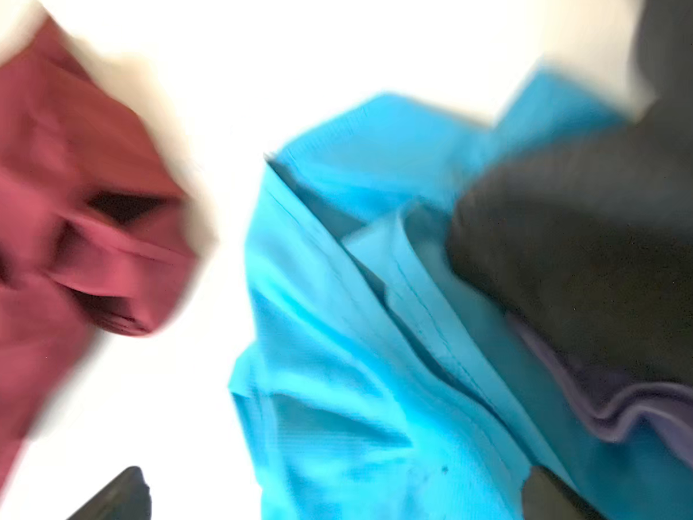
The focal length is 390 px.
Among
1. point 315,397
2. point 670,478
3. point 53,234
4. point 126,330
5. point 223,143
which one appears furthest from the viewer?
point 223,143

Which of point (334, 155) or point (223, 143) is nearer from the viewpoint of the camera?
point (334, 155)

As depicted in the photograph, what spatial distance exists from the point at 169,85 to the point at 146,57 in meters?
0.043

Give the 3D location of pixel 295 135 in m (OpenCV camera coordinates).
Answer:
(-0.034, -0.079, 0.264)

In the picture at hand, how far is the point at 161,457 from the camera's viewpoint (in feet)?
0.745

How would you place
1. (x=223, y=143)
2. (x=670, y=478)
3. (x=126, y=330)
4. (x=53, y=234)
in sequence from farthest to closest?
(x=223, y=143), (x=126, y=330), (x=53, y=234), (x=670, y=478)

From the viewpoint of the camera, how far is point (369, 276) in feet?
0.622

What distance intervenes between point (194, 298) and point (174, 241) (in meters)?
0.038

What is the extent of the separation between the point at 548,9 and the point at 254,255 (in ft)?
0.740

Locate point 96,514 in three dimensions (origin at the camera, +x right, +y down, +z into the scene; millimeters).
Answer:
(-49, 46, 72)

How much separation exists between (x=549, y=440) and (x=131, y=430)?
23.3 cm

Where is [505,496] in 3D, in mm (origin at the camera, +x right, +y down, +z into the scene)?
(56, 78, 137)

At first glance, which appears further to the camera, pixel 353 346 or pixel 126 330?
pixel 126 330

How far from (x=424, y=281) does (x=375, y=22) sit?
193mm

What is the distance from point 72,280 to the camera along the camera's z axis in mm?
218

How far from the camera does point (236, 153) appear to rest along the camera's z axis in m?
0.273

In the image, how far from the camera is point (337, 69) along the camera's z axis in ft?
0.888

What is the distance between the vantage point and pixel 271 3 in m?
0.304

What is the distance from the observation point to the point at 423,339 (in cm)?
16.3

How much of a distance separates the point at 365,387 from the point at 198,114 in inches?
9.06

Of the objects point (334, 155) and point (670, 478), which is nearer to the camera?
point (670, 478)

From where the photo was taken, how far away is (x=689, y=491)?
12.8 cm

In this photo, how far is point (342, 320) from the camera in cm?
18.2
